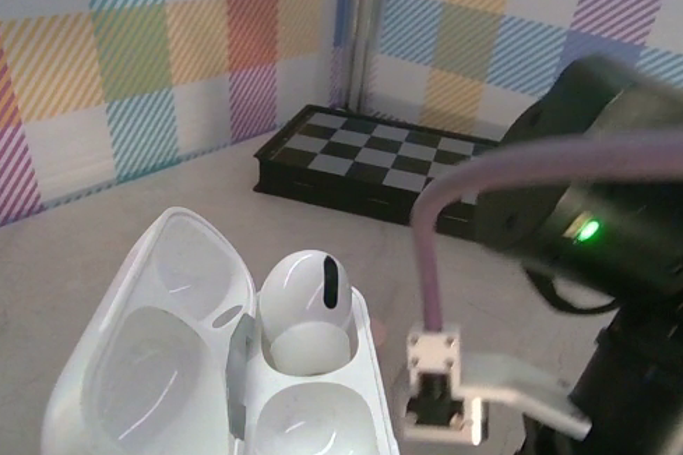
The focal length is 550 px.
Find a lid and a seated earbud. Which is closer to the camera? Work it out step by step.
Lid: pixel (144, 429), depth ≈ 5.6 cm
Seated earbud: pixel (305, 293), depth ≈ 8.4 cm
Compare the depths: 5.6 < 8.4
Answer: lid
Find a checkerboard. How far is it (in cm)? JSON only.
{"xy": [368, 165], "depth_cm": 58.2}
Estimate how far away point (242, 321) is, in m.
0.085
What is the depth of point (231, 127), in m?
0.721
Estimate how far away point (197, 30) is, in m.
0.617
